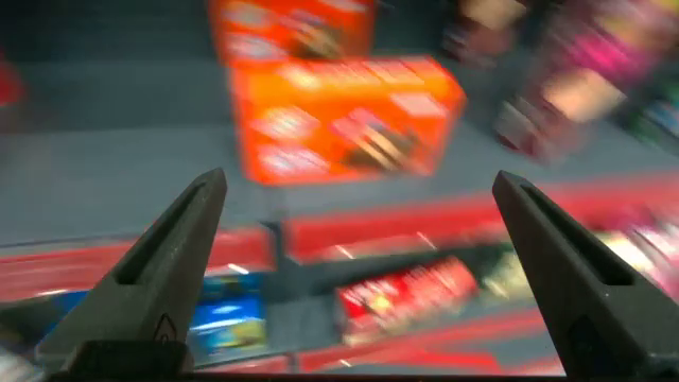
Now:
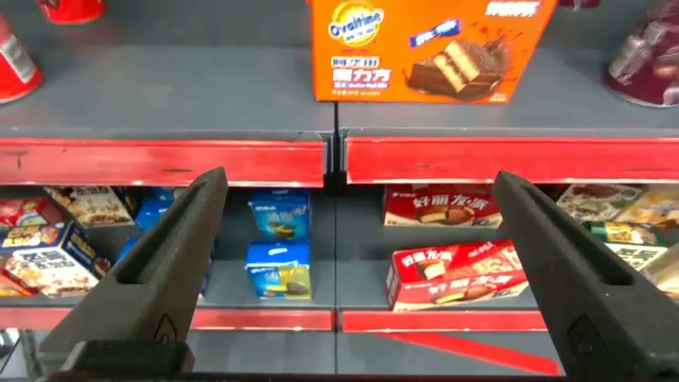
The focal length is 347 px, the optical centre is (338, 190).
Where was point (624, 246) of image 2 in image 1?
hidden
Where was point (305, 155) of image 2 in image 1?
[247, 243]
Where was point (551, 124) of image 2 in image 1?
[463, 190]
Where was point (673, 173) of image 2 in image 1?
hidden
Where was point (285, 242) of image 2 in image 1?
[234, 298]
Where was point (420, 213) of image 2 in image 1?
hidden
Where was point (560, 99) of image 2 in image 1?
[469, 162]
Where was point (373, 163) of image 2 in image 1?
[314, 242]
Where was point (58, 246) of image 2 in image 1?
out of view
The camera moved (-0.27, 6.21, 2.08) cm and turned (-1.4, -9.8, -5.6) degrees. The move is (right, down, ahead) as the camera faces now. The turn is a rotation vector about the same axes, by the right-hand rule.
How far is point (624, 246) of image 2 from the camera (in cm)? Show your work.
Same point in image 1: hidden, so can't triangulate
Estimated depth ≈ 50.5 cm
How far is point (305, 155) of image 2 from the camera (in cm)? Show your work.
Same point in image 1: (247, 243)
Lens distortion: small
With the camera's turn undone = (247, 243) rotated by (1.4, 9.8, 5.6) degrees = (304, 227)
Shift in y = 227 - 155 = 72 px
Pixels from centre = 227 - 190 = 37 px
Depth = (focal length * move down - pixels from centre * move ahead) / shift = (347 * 6.21 - 37 * 2.08) / 72 = (2154.87 - 76.96) / 72 = 2077.91 / 72 = 28.9 cm
